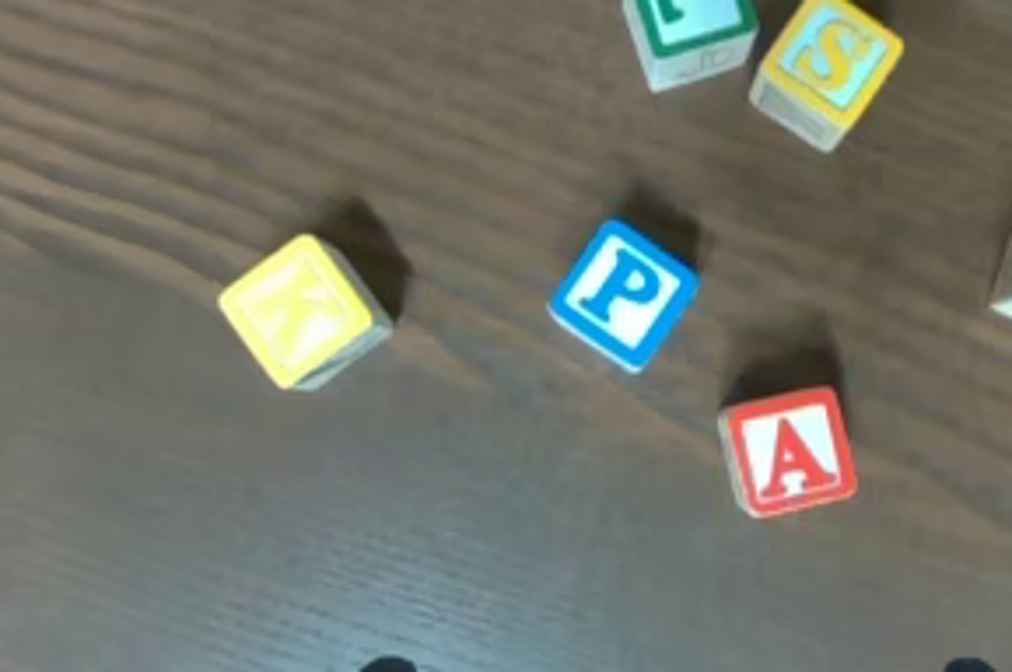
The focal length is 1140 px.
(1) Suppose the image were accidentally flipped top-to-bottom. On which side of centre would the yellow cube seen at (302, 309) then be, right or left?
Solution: Left
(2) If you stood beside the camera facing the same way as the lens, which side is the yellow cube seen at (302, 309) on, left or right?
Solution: Left
